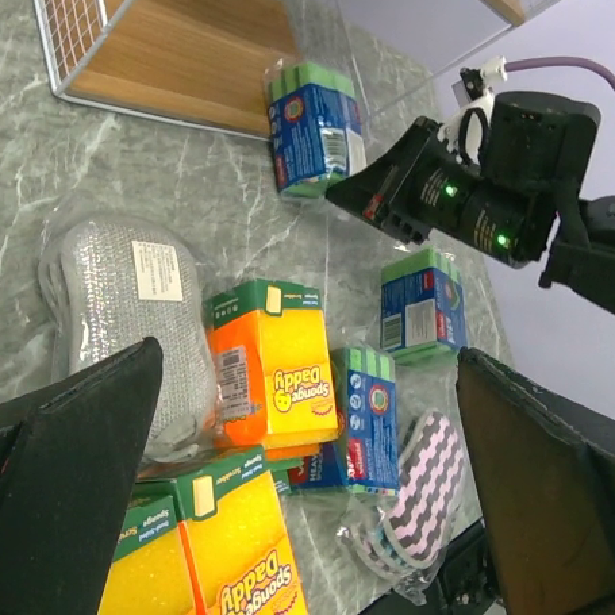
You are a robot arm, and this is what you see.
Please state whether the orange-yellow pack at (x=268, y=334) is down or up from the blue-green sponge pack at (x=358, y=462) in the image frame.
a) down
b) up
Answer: b)
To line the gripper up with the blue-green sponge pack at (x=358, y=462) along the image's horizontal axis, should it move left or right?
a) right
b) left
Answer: a)
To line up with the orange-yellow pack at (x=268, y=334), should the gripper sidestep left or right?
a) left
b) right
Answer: a)
